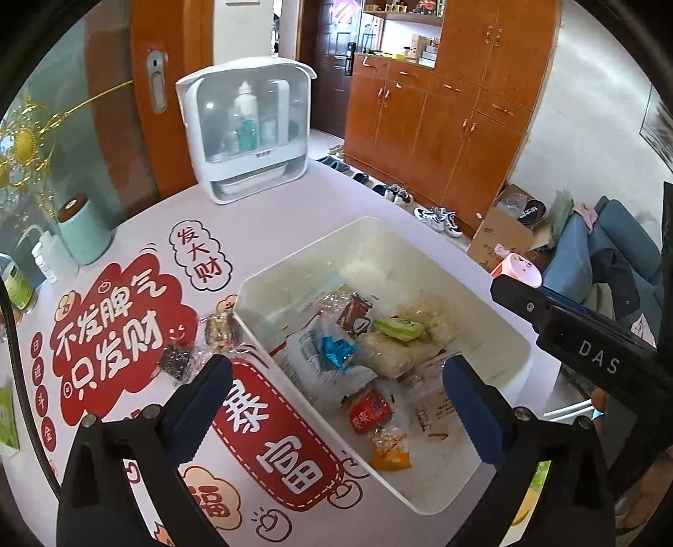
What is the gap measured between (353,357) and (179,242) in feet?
1.253

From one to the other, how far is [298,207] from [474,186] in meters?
1.423

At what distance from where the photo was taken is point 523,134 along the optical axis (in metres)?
0.972

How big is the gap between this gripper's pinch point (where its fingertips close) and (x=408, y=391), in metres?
0.161

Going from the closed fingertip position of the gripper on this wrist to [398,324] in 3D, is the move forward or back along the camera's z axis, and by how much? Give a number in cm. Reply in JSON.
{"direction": "forward", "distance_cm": 14.4}

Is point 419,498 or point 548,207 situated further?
point 548,207

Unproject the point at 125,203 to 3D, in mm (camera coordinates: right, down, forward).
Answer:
(-525, -206, 466)

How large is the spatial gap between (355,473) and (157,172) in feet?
2.283

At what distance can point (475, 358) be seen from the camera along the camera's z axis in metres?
0.318

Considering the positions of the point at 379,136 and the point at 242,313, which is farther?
the point at 379,136

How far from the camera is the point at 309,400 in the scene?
0.233 m

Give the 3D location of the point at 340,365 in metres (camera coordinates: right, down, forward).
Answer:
(0.006, 0.072, 0.225)

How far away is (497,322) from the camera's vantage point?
276mm

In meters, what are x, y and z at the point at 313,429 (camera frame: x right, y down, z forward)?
(-0.024, 0.162, 0.258)

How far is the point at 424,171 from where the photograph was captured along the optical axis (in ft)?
5.341

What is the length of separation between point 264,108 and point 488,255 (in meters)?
1.456

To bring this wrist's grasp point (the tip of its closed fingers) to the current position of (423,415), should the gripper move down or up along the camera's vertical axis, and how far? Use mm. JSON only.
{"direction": "down", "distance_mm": 98}

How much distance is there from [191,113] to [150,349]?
0.386m

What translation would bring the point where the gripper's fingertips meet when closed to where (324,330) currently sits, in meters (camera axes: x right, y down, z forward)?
(-0.009, 0.008, 0.111)

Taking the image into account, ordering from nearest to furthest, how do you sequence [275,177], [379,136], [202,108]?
[202,108] → [275,177] → [379,136]

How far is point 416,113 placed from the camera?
4.593 ft

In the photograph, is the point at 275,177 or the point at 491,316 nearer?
the point at 491,316

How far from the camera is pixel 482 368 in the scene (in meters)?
0.310

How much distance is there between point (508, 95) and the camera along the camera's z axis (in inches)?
34.82

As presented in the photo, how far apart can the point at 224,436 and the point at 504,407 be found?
284mm

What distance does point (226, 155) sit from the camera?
16.26 inches

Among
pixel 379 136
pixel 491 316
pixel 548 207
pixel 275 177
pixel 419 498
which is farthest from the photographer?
pixel 379 136
